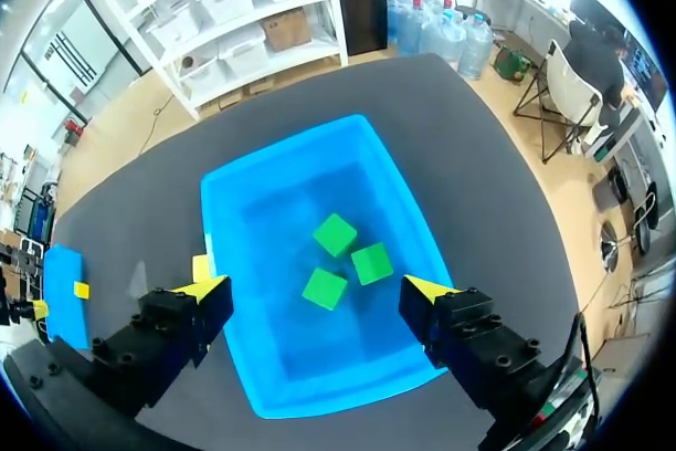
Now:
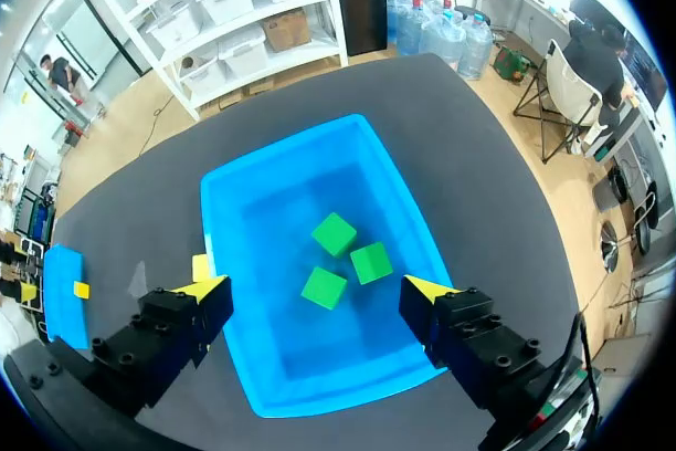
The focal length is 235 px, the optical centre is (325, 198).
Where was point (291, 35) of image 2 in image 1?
[291, 35]
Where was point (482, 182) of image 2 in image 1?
[482, 183]
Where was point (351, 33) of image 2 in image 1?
[351, 33]
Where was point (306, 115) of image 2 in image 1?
[306, 115]
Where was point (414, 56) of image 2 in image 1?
[415, 56]
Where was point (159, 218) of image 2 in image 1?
[159, 218]
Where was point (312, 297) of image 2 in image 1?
[312, 298]
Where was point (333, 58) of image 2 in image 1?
[333, 57]
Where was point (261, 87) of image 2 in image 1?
[261, 87]
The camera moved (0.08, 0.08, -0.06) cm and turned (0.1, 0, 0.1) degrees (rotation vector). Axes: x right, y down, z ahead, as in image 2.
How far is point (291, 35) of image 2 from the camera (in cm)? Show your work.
Same point in image 1: (291, 35)
Lens distortion: too large to triangulate
Depth by eye ≈ 124.5 cm
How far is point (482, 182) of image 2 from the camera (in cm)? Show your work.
Same point in image 1: (482, 183)
Lens distortion: too large to triangulate
Depth by eye ≈ 23.3 cm
